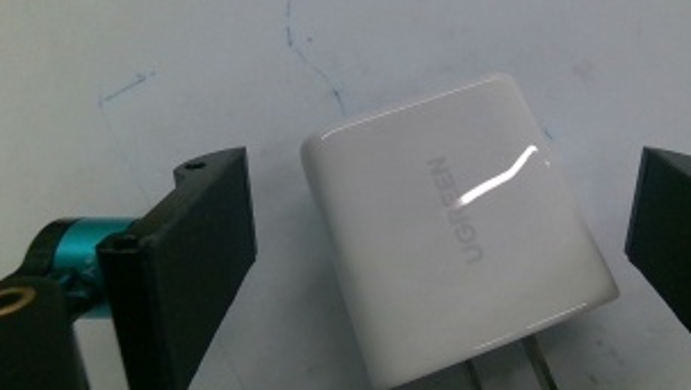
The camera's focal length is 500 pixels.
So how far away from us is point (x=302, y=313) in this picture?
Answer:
113 millimeters
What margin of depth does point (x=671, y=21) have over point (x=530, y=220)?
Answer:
38 millimeters
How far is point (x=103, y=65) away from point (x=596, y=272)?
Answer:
130 millimeters
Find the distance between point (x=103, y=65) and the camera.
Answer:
137 millimeters
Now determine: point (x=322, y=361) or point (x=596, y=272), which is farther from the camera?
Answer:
Point (x=322, y=361)
